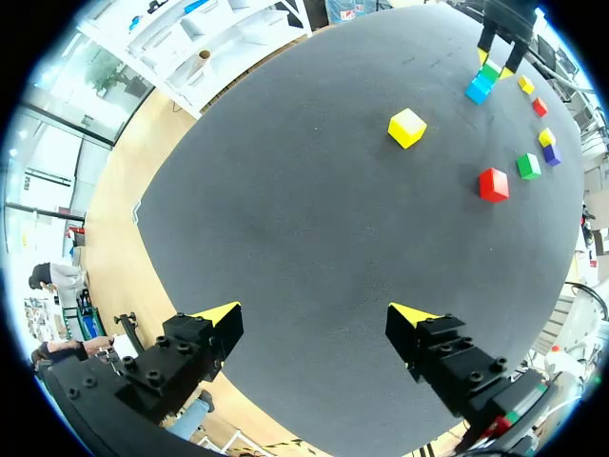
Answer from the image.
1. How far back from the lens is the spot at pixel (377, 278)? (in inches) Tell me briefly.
The estimated depth of the spot at pixel (377, 278) from the camera is 7.6 inches.
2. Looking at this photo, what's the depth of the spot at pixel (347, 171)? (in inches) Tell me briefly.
The estimated depth of the spot at pixel (347, 171) from the camera is 8.2 inches.
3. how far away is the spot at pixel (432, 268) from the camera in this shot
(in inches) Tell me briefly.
The spot at pixel (432, 268) lies at roughly 7.2 inches from the camera.
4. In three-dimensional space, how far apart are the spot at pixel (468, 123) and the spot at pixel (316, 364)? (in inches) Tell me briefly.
The distance from the spot at pixel (468, 123) to the spot at pixel (316, 364) is 14.7 inches.
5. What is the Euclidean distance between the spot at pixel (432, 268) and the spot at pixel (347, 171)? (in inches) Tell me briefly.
The distance from the spot at pixel (432, 268) to the spot at pixel (347, 171) is 5.5 inches.
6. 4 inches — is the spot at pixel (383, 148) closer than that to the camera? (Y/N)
N
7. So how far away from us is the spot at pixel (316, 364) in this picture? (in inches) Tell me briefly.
The depth of the spot at pixel (316, 364) is 7.7 inches.
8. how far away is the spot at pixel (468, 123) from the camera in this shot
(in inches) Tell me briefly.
In camera coordinates, the spot at pixel (468, 123) has a depth of 7.3 inches.
